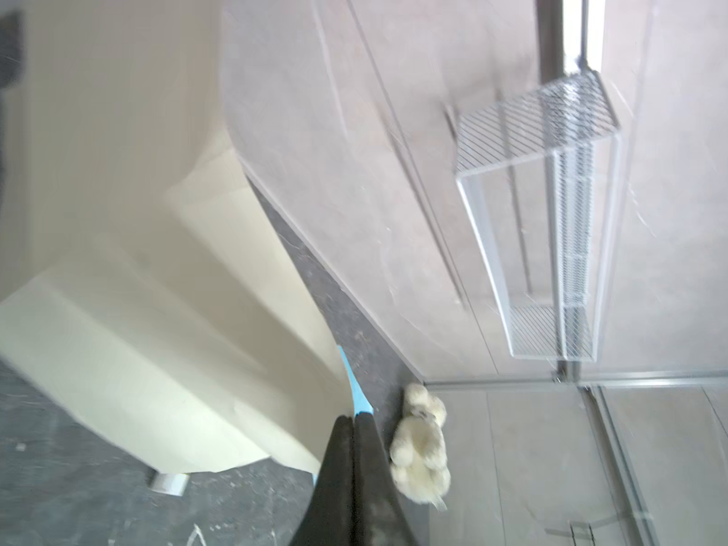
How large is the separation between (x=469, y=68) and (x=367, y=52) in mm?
114

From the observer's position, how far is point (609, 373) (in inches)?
34.28

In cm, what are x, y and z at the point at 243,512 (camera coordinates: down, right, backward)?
(24.9, -13.5, -34.8)

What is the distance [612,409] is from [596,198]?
669mm

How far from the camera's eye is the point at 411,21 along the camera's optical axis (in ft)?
1.000

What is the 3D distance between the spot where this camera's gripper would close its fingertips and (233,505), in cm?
33.7

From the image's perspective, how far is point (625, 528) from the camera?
738mm

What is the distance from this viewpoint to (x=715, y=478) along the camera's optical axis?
0.720 m

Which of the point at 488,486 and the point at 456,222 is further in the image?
the point at 488,486

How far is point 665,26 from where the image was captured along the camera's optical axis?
0.290 m

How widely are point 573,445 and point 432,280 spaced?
0.625 meters

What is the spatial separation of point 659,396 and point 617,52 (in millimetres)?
880

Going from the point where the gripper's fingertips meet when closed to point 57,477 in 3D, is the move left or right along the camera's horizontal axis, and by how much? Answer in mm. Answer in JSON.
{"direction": "left", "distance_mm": 216}

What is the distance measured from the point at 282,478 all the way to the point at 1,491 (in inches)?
10.71

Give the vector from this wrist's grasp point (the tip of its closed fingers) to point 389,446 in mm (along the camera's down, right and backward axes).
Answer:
(314, 59, -603)

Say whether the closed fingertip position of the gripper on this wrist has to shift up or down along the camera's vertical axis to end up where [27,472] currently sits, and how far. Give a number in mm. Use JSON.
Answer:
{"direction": "down", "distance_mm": 80}

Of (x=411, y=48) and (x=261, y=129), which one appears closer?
(x=411, y=48)

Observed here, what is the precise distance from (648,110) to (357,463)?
47.7 cm

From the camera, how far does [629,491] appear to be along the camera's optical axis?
2.449ft

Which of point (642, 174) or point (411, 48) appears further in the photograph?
point (642, 174)

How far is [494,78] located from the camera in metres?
0.337

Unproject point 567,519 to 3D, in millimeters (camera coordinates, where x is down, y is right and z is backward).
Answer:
(560, 495, -787)

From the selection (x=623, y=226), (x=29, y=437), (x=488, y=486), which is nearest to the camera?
(x=29, y=437)

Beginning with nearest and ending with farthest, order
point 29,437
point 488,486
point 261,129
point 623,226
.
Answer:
point 29,437
point 261,129
point 623,226
point 488,486

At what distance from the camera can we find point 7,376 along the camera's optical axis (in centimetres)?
20.2

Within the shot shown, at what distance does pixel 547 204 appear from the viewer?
1.537 ft

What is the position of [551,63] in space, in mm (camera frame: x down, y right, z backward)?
(-203, 193, -311)
